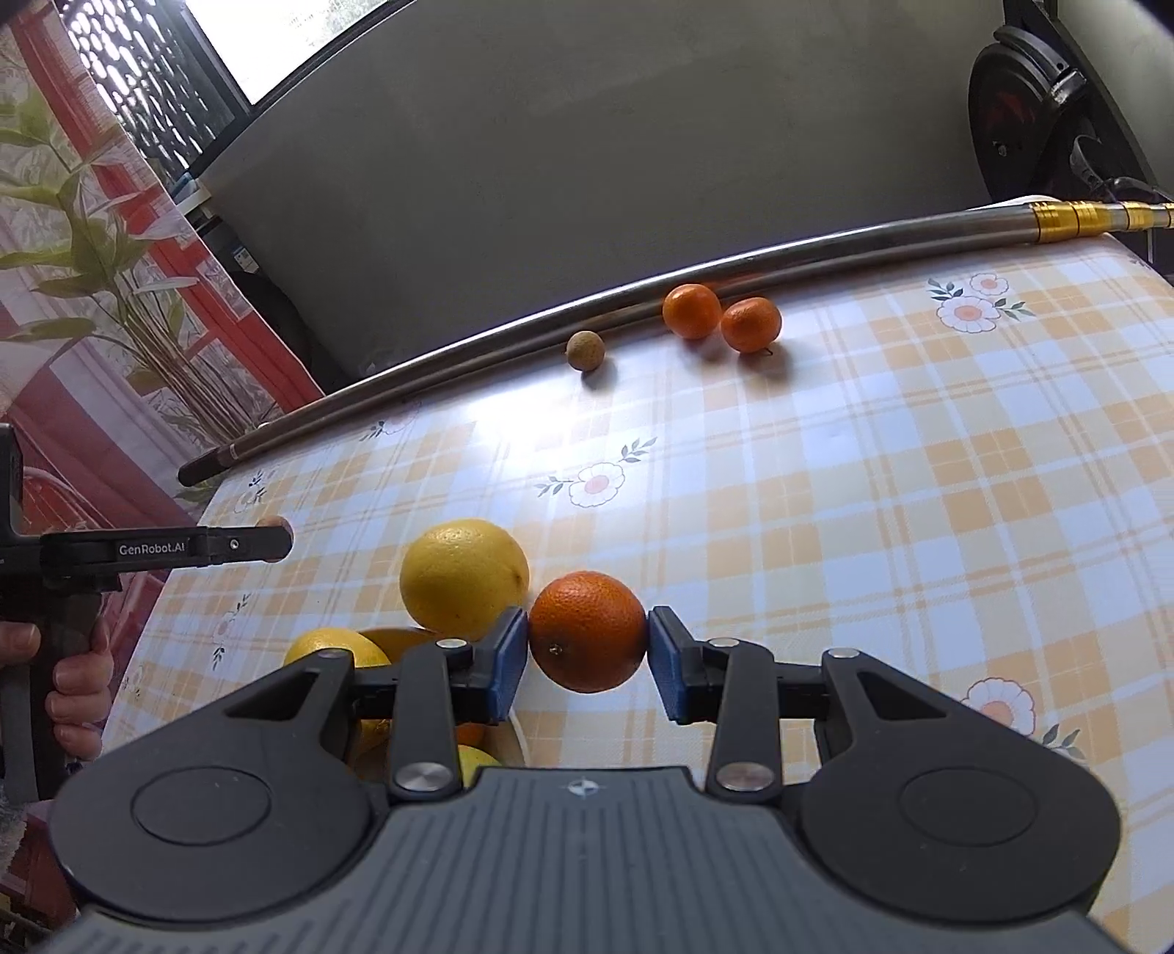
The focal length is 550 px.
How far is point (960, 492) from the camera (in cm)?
19.1
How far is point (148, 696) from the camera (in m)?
0.350
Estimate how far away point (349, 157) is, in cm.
118.3
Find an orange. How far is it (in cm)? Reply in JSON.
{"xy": [588, 627], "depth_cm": 13.0}
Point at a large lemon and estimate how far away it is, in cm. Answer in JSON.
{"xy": [462, 571], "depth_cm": 22.1}
